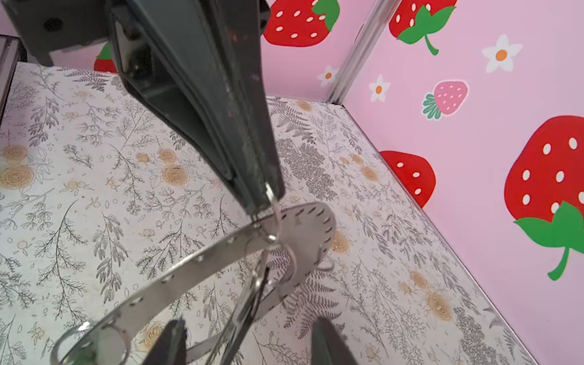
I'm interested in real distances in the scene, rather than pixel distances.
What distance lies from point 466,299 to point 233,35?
2.057ft

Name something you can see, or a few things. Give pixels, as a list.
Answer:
- dark key (241, 323)

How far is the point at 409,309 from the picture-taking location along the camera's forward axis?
0.549 meters

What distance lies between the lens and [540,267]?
61.2 centimetres

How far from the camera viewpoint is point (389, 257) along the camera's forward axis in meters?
0.607

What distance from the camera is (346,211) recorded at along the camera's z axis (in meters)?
0.636

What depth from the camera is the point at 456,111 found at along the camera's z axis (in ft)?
2.340

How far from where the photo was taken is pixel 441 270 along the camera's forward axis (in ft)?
2.095

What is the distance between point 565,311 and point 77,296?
0.658 meters

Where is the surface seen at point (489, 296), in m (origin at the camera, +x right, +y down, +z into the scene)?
(0.328, 0.176, 0.674)

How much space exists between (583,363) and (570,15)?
468 mm

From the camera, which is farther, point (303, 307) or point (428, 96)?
point (428, 96)

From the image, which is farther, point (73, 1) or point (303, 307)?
point (303, 307)

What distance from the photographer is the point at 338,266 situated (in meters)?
0.544

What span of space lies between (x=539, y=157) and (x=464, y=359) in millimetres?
312

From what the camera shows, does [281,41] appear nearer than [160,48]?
No

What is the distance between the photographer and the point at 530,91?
0.612m

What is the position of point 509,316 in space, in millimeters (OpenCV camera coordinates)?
(344, 197, 649)
